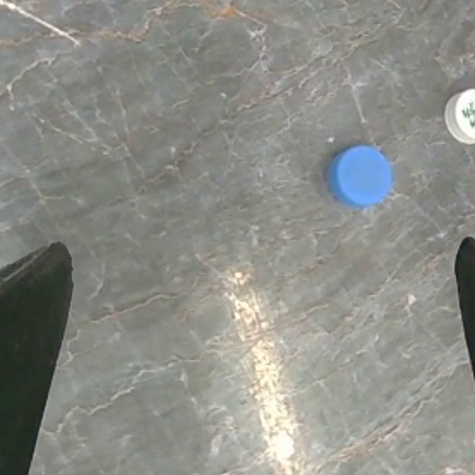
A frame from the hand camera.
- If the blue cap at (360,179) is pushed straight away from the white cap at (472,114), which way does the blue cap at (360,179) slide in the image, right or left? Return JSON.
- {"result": "left"}
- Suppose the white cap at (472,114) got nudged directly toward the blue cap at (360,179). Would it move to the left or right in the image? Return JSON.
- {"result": "left"}
